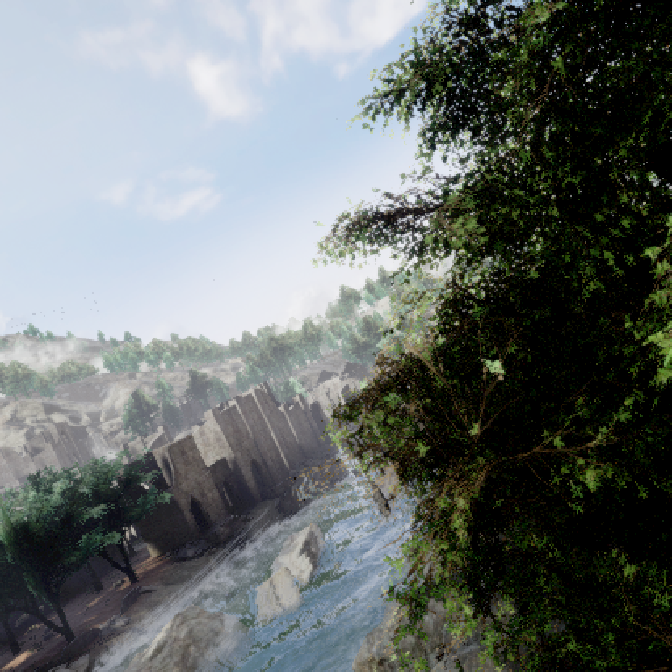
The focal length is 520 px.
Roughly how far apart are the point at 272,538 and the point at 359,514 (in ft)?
33.4

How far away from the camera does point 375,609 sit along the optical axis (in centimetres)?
2696

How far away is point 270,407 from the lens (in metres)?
75.5

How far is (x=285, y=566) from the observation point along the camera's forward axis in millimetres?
39358

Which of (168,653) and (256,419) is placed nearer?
(168,653)

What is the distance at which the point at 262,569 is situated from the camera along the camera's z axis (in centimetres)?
4403

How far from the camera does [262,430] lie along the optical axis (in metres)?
71.9

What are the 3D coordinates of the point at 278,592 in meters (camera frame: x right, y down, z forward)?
(-3.57, 16.95, 35.14)

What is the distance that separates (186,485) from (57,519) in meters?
12.2

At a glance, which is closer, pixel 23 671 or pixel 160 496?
pixel 23 671

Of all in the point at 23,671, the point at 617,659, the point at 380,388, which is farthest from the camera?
the point at 23,671

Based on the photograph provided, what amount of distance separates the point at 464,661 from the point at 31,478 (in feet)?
159

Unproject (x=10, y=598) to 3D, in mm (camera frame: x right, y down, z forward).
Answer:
(-22258, 18234, 39101)

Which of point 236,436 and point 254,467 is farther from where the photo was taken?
point 254,467

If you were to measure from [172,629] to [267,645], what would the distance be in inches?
216

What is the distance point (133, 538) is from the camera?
7151 centimetres

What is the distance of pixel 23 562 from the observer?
123ft

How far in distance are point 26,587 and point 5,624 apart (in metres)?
8.55

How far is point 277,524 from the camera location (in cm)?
5515

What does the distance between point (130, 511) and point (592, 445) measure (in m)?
53.2

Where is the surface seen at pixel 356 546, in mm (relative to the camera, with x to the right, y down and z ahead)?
(1700, 15516, 38339)

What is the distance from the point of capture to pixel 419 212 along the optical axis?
20.4 feet

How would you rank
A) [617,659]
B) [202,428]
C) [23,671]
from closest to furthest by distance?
[617,659]
[23,671]
[202,428]
